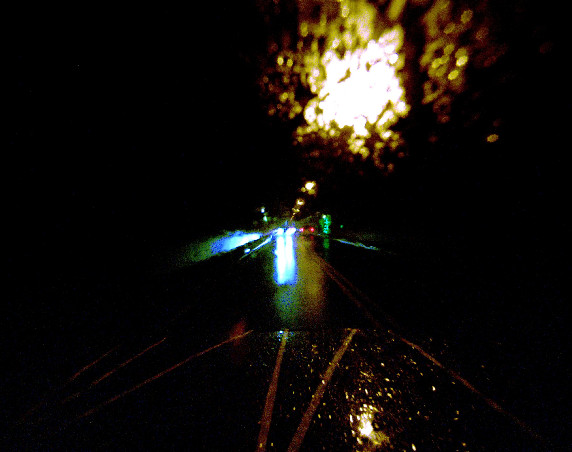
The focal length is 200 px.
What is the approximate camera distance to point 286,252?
13.2 m

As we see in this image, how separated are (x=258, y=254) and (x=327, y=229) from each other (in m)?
23.5

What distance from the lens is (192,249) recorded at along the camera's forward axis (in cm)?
781

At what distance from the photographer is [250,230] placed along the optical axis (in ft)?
67.5

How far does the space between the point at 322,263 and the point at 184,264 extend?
556 centimetres

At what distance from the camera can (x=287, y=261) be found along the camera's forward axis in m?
9.62

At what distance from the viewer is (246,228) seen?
18.2m

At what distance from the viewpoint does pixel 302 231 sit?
32510mm

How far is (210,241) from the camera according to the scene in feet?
31.8

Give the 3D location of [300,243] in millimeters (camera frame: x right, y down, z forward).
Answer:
(1408, 1517, 20686)

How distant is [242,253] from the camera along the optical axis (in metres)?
11.8

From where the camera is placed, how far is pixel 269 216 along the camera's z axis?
39673mm

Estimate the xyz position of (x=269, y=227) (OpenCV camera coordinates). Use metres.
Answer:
(-3.67, -0.20, 42.64)

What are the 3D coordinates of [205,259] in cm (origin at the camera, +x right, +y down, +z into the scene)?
(-354, 135, 870)
